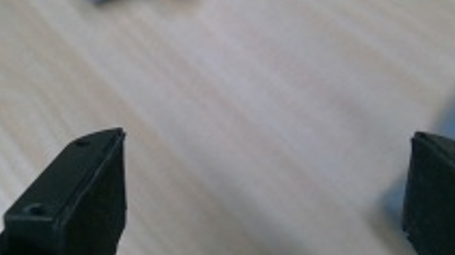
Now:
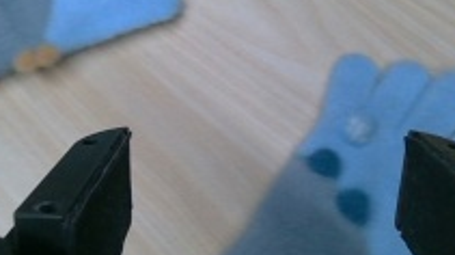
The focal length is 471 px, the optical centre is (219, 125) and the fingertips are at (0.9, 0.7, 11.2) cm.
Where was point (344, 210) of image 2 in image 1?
out of view
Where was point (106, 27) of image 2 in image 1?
out of view
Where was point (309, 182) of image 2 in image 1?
out of view
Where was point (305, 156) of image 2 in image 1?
out of view
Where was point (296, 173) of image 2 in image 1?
out of view
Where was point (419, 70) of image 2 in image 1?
out of view
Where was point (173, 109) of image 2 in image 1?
[323, 29]
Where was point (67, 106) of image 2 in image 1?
[202, 24]
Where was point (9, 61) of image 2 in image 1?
out of view
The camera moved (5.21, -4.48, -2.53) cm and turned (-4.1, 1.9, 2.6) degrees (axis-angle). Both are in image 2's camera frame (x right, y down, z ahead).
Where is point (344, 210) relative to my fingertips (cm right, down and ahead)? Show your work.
Match in image 1: out of view, so can't triangulate
Depth by eye ~ 17.0 cm
Right of the camera = (x - centre x) * depth / focal length = (344 - 219) * 17.0 / 471 = 4.5 cm
Down from the camera = (y - centre y) * depth / focal length = (210 - 125) * 17.0 / 471 = 3.1 cm
Offset = (right, down, depth) - fingertips = (4.5, 3.1, 17.0) - (0.9, 0.7, 11.2) = (3.6, 2.4, 5.8) cm
If I closed now, would that point be between the fingertips? no
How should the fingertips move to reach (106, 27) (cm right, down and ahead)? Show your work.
Match in image 1: out of view, so can't triangulate
Depth by eye ~ 21.0 cm
Right of the camera = (x - centre x) * depth / focal length = (106 - 219) * 21.0 / 471 = -5.0 cm
Down from the camera = (y - centre y) * depth / focal length = (27 - 125) * 21.0 / 471 = -4.4 cm
Offset = (right, down, depth) - fingertips = (-5.0, -4.4, 21.0) - (0.9, 0.7, 11.2) = (-5.9, -5.1, 9.8) cm
If I closed now, would that point be between the fingertips? no
